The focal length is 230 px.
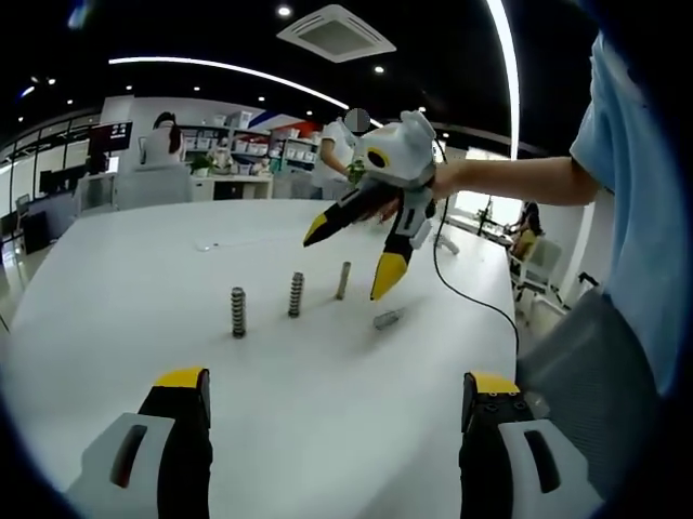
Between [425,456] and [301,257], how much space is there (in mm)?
421

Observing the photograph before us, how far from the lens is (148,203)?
80.2 centimetres

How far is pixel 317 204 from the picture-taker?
1.281 m

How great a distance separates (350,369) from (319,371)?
1.27 inches

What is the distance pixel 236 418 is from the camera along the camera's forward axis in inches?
5.52

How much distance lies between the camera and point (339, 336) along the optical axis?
0.268m

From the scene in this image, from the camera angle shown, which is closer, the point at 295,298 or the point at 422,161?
the point at 422,161

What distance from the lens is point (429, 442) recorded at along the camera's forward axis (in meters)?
0.145

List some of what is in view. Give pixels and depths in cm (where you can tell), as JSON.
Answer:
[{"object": "bare metal pin", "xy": [343, 280], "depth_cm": 34.1}, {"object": "blue sleeve", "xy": [628, 163]}, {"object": "loose spring", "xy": [387, 319], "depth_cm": 30.6}]

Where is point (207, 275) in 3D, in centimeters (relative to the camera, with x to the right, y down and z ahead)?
(-22.1, 0.9, 33.3)

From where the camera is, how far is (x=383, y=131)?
0.683 feet

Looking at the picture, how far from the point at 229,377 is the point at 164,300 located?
166 millimetres

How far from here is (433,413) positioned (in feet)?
0.580

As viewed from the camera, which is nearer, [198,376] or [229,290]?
[198,376]

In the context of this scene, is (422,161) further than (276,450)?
Yes

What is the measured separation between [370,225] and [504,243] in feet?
8.247

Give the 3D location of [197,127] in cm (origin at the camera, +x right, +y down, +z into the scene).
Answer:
(-335.4, -333.5, 379.5)

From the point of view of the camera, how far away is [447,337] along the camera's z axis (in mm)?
301
